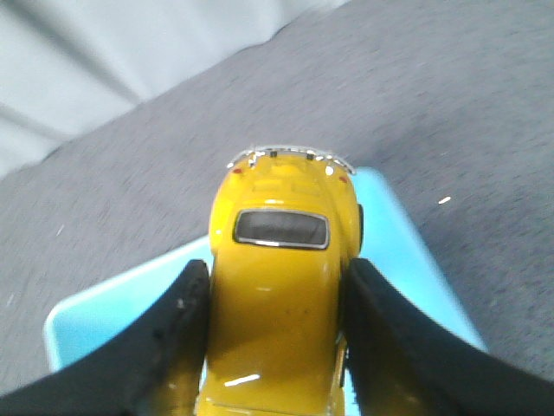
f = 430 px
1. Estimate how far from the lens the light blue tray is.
Roughly 0.276 m
